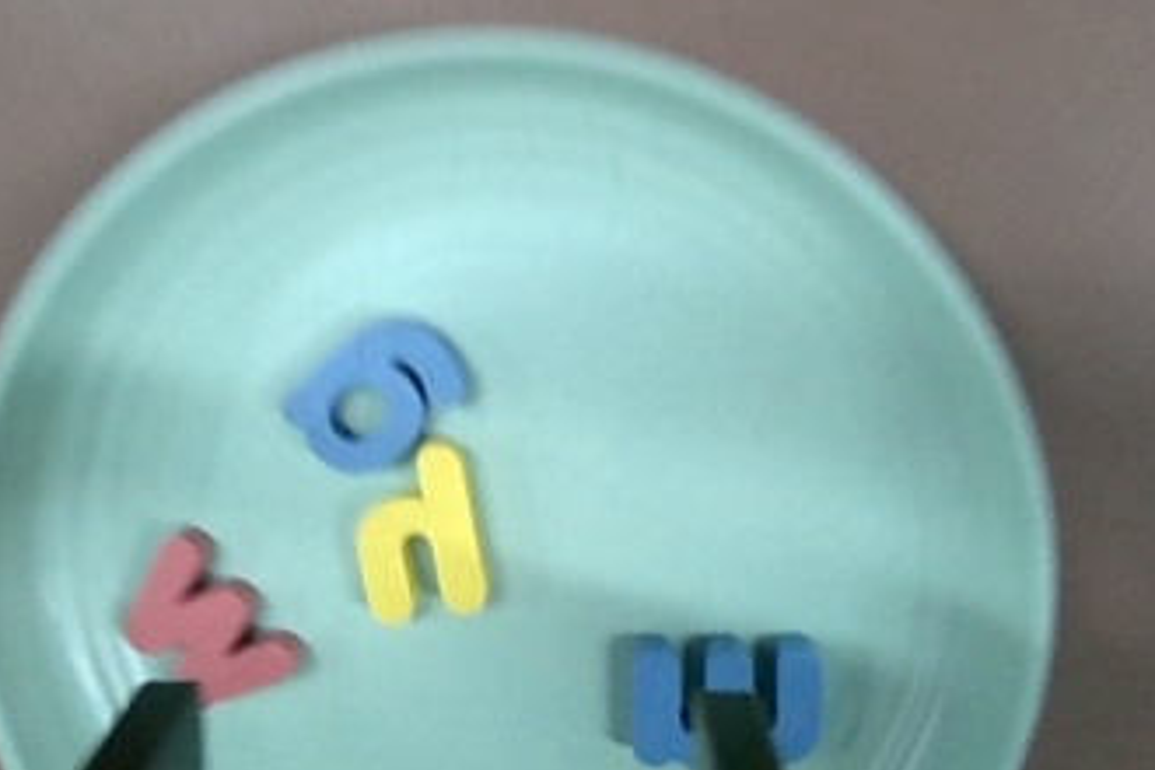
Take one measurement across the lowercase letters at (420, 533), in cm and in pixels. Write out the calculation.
True size ≈ 2.4 cm
Opposite edges: (359, 544), (479, 523)
Size in pixels = √((479 − 359)² + (544 − 523)²) = 122 px
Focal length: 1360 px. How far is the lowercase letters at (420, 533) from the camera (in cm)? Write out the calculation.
Depth = focal length × true size / size in pixels = 1360 × 2.4 / 122 = 26.8 cm
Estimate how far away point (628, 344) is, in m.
0.262
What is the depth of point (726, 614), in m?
0.267
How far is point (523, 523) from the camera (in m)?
0.268
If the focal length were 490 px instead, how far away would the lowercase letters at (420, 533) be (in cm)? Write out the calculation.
Depth = focal length × true size / size in pixels = 490 × 2.4 / 122 = 9.6 cm
